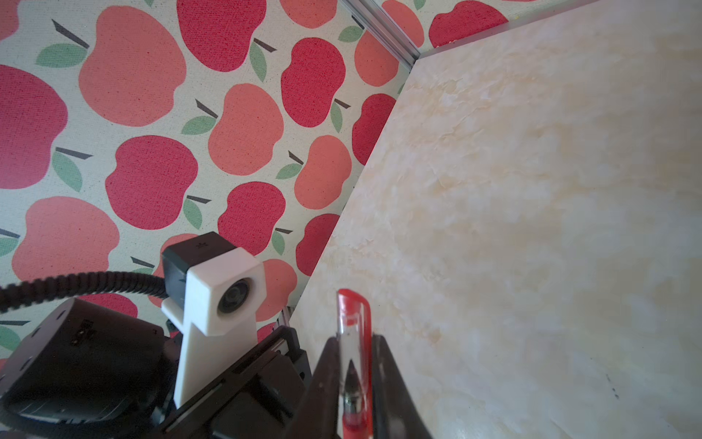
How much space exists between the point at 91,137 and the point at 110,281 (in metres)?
0.49

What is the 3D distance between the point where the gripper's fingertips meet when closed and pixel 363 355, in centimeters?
0.6

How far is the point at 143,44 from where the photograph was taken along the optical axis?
44.0cm

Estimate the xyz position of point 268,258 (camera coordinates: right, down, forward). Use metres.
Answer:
(-0.228, 0.123, 0.648)

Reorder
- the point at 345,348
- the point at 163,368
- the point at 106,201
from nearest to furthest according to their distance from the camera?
the point at 345,348
the point at 163,368
the point at 106,201

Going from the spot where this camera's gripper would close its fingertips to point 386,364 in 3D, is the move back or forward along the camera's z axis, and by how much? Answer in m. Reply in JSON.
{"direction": "back", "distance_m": 0.019}

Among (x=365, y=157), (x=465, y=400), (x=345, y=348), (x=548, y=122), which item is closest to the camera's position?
(x=345, y=348)

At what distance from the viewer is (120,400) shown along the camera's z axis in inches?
6.21

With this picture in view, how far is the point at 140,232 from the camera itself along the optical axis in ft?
1.69

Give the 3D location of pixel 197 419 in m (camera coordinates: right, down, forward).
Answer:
(-0.082, 0.102, 0.127)

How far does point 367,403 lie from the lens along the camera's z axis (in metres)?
0.09

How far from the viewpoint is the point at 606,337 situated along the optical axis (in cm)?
19.8

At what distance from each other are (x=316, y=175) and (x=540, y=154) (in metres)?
0.47

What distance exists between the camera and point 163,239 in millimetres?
536

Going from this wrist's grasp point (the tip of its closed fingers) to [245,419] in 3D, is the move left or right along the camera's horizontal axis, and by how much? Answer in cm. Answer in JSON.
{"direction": "left", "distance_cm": 5.7}

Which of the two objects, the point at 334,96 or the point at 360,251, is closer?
the point at 360,251

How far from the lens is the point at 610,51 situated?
0.876 ft

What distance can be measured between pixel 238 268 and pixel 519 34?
485 mm

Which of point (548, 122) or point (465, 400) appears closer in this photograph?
point (465, 400)

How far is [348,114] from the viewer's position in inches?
25.01

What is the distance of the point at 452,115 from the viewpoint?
43.1 cm

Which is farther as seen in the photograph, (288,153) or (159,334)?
(288,153)

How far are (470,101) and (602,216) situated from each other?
0.840 feet

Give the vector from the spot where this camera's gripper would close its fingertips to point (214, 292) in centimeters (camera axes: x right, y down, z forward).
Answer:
(-6.5, -1.4, 2.0)

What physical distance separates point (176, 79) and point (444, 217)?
547 millimetres

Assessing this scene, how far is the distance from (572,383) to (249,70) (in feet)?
2.15

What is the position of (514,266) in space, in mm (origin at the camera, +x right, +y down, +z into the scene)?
(175, 59, 269)
